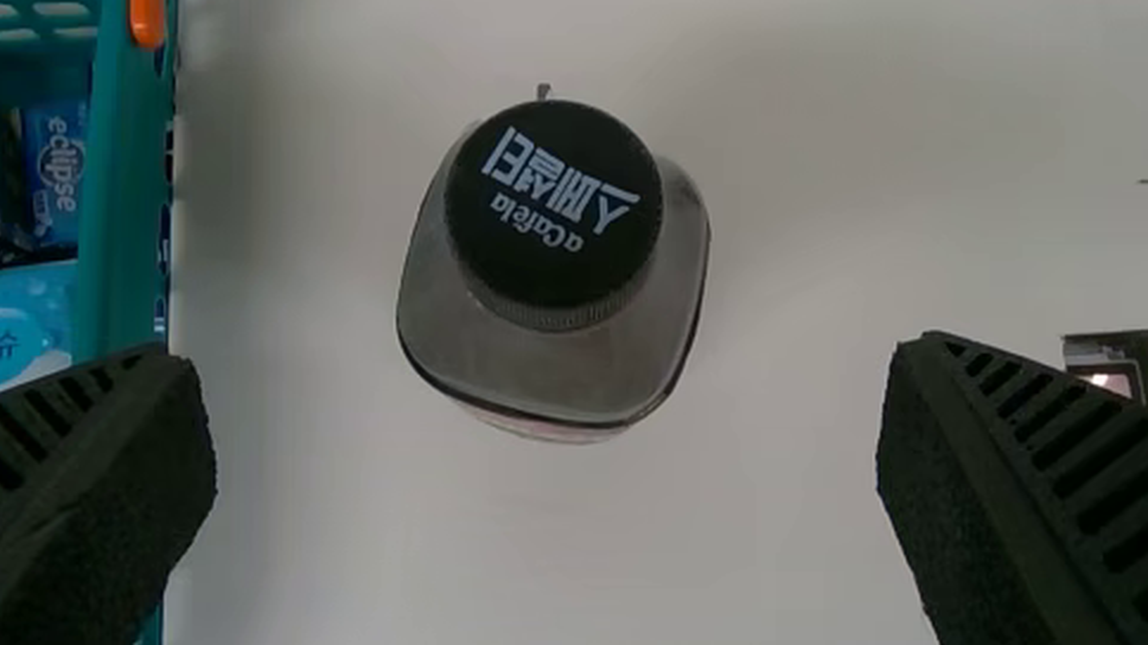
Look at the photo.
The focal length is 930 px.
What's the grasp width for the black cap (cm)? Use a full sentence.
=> For the black cap, the width is 4 centimeters.
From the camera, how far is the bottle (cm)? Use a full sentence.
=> The distance from the camera to the bottle is 15 centimeters.
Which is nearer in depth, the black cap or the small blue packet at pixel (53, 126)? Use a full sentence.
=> Of the black cap and the small blue packet at pixel (53, 126), the camera is closer to the black cap.
